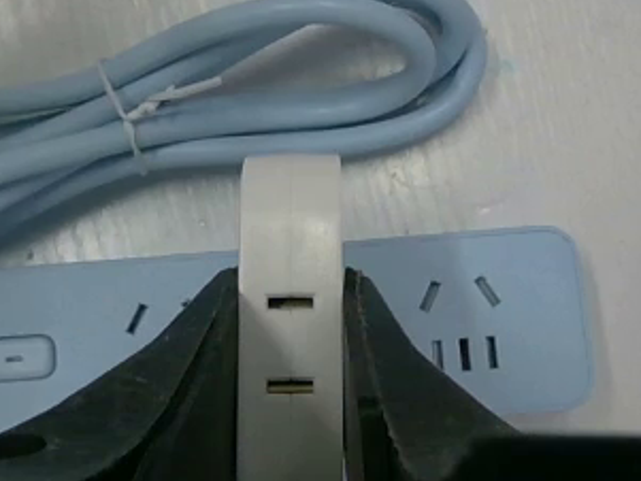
Input: how far away is the surface at (171, 169) from the camera in this shot
Report lengths in mm. A rough figure will do. Leave out the unit.
Output: 213
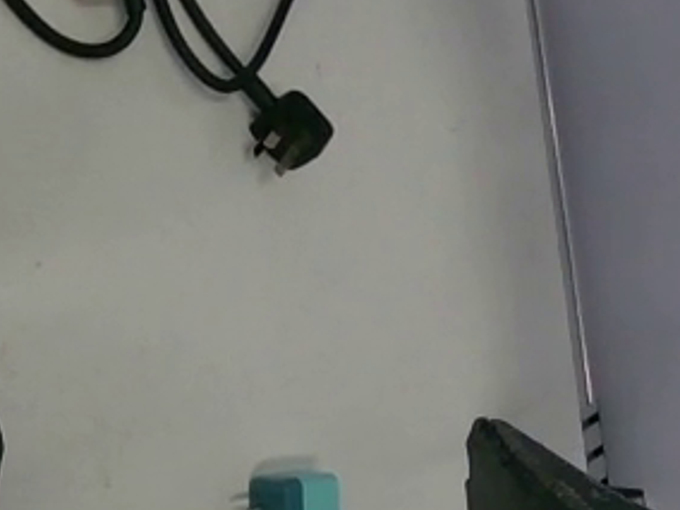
Input: how far away is the surface at (44, 17) from the camera in this shot
Report lengths in mm. A rough figure will do. Leave out the unit.
Output: 414
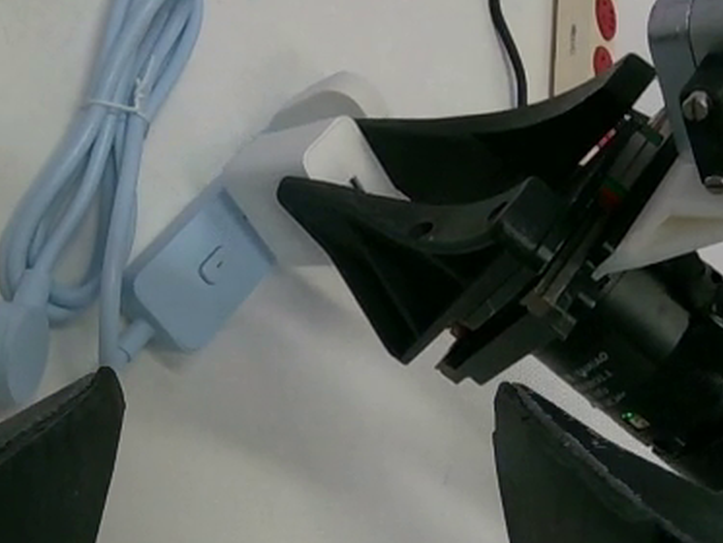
Input: how far away is the surface at (289, 216) from the camera in this shot
Report lengths in mm. A rough figure will do. Leave out the unit.
Output: 300
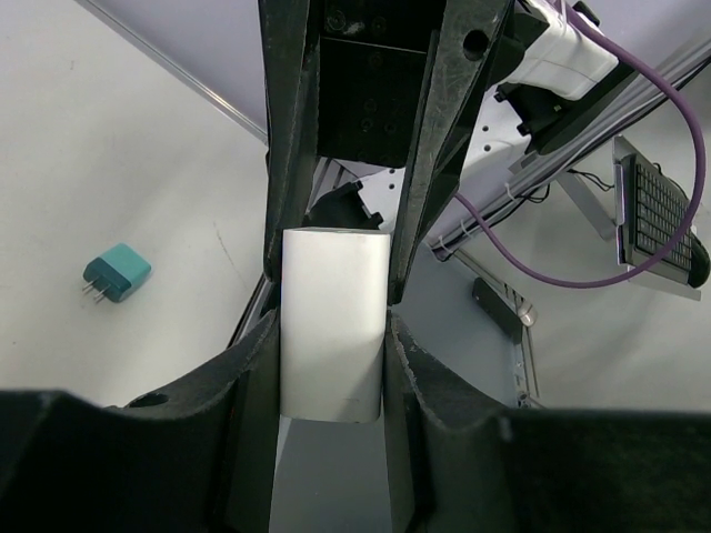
Input: how far away is the surface at (282, 450) from the camera in this shot
Report lengths in mm. A rough figure will do. Leave out the unit.
Output: 446
